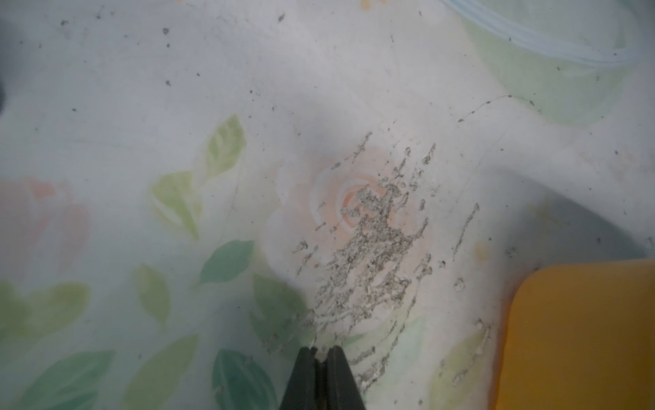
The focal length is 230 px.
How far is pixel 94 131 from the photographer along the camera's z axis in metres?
0.102

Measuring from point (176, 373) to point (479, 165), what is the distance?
20.1 cm

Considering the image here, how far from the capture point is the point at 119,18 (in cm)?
11.0

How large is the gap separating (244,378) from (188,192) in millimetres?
84

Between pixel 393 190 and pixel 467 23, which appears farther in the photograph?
pixel 467 23

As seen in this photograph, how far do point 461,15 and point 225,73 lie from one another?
0.569 ft

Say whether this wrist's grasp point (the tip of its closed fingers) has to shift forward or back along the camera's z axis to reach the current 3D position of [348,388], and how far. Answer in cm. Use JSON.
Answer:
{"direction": "back", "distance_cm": 2.7}

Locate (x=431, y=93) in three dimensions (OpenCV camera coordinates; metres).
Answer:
(0.073, -0.078, 0.151)

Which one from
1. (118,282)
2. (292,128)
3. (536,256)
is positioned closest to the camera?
(118,282)

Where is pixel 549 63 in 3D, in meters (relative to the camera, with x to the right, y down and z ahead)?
(0.184, -0.117, 0.184)

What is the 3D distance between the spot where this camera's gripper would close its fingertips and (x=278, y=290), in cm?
3.2

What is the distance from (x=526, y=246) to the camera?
154 millimetres

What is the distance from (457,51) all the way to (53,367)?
0.270 m

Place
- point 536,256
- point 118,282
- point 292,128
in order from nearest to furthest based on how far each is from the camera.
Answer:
point 118,282, point 292,128, point 536,256

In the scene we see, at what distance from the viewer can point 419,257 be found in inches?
5.25

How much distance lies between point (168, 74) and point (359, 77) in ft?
0.336

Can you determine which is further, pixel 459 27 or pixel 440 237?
pixel 459 27

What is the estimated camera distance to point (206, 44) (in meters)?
0.119

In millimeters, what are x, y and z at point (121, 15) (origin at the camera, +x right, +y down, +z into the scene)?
(-95, -92, 111)

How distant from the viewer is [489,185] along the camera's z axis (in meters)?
0.153

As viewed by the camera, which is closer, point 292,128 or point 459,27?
point 292,128

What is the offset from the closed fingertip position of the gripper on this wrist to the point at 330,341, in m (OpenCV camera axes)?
(0.005, 0.007, 0.020)

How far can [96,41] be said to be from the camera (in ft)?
0.350

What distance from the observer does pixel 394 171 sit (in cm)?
13.7

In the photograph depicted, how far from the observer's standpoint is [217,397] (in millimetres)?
101

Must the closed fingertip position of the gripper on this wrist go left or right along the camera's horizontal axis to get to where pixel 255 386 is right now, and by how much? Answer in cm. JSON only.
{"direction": "left", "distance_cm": 3.0}
